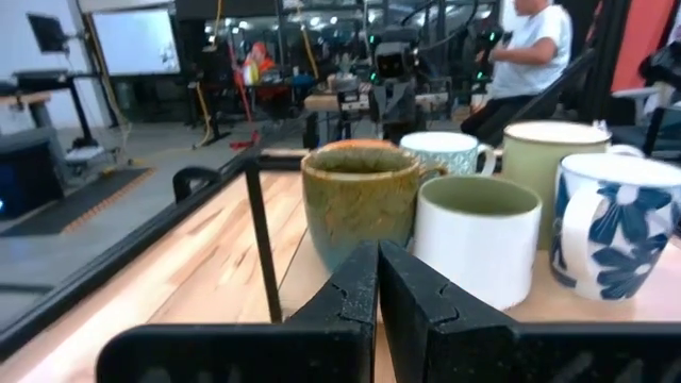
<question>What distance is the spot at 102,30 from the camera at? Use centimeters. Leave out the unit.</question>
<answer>342</answer>
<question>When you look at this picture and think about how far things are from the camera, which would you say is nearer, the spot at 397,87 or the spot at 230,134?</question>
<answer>spot at 397,87</answer>
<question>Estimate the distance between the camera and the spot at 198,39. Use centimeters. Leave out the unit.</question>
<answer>348</answer>
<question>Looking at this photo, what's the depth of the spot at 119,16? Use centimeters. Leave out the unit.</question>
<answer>339</answer>
